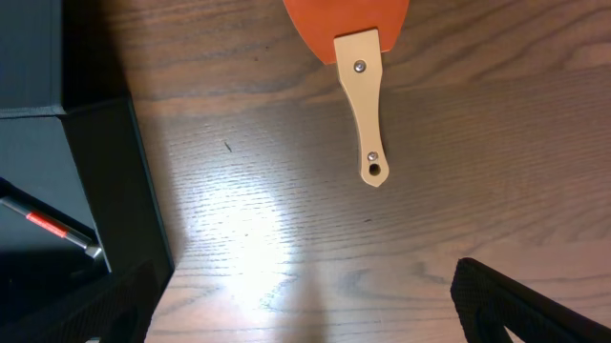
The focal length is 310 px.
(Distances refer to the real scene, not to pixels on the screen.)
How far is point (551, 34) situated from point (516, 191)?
14.0 cm

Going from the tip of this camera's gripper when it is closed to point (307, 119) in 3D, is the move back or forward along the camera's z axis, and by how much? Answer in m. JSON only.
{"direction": "forward", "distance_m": 0.174}

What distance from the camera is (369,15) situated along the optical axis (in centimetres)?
22.5

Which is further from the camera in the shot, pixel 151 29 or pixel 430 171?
pixel 430 171

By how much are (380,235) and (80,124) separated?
0.268 metres

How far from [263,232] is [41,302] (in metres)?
0.219

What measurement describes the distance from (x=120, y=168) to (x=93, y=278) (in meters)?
0.152

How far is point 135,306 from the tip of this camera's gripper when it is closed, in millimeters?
47

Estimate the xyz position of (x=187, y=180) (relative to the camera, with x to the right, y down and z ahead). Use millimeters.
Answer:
(-106, 10, 285)

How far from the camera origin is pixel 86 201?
0.682 ft

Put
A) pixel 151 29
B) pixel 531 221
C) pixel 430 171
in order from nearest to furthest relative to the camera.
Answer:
pixel 151 29 < pixel 430 171 < pixel 531 221

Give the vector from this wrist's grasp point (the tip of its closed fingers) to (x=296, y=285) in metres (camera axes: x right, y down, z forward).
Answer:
(-0.007, 0.089, 0.236)

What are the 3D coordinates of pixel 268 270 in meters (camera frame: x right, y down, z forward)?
(-0.035, 0.104, 0.323)

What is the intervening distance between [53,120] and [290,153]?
0.665ft

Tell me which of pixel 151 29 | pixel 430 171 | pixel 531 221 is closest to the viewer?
pixel 151 29

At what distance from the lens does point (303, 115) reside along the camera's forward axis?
10.51 inches

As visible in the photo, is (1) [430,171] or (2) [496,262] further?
(2) [496,262]

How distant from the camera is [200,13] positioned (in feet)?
0.777

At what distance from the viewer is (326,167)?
0.284 meters

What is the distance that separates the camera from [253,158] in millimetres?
279

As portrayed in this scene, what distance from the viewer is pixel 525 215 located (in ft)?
1.012

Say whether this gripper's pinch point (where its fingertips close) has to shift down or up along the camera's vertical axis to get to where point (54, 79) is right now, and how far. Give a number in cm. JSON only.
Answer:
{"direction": "up", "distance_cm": 8.8}

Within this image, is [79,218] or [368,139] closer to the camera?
[368,139]

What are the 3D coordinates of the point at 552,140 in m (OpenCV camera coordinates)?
(0.229, -0.027, 0.281)

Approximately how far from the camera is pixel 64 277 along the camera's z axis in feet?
1.032

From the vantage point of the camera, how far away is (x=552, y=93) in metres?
0.266

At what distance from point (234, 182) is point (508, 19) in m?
0.266
